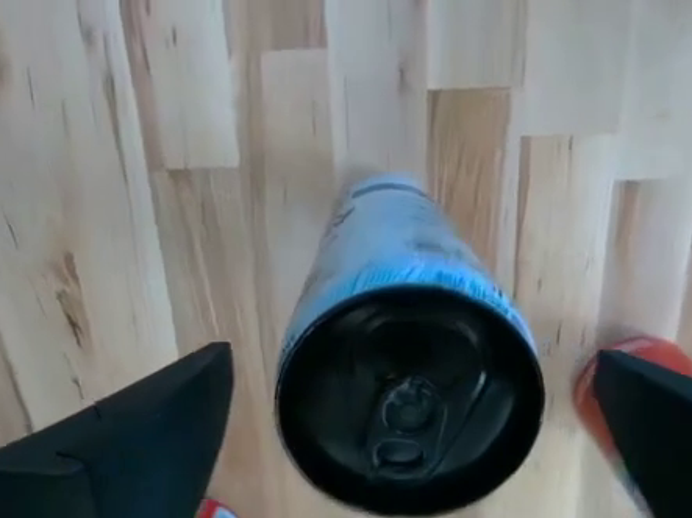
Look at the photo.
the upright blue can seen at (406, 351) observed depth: 0.10 m
